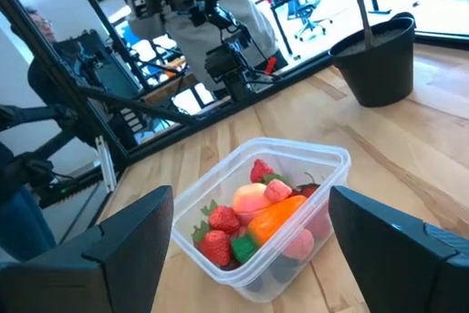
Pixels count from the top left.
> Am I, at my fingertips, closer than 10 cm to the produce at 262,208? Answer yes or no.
No
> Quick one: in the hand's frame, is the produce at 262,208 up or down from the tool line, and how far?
10.9 cm down
